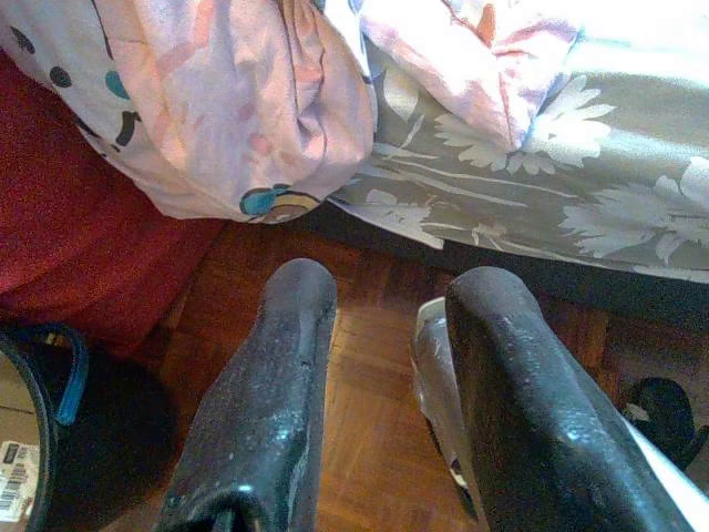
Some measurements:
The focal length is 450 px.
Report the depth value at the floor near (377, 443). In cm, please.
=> 64
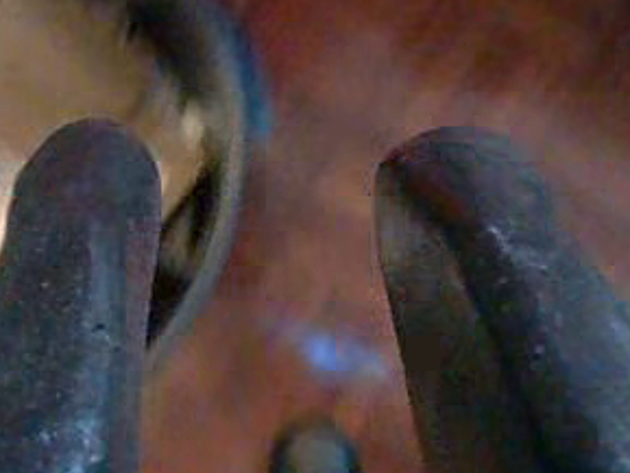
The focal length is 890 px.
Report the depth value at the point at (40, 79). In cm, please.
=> 50
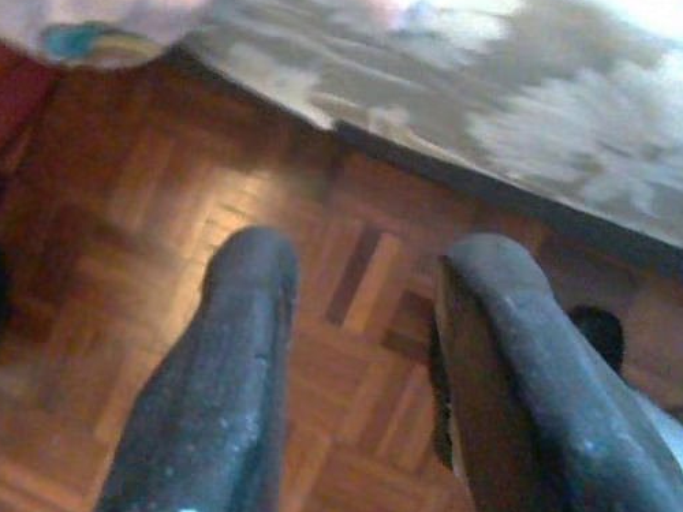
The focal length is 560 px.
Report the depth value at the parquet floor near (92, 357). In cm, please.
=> 69
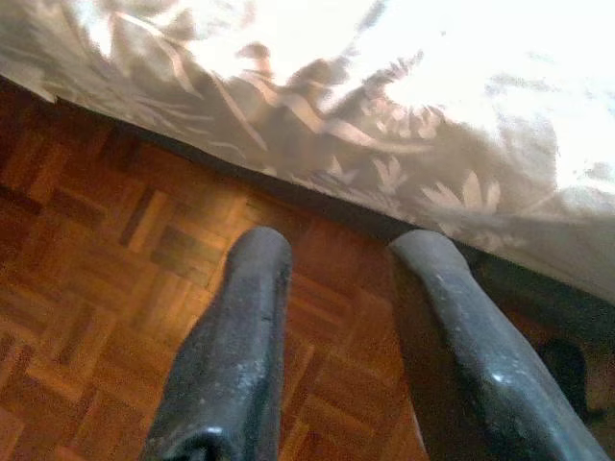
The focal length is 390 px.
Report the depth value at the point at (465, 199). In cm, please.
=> 31
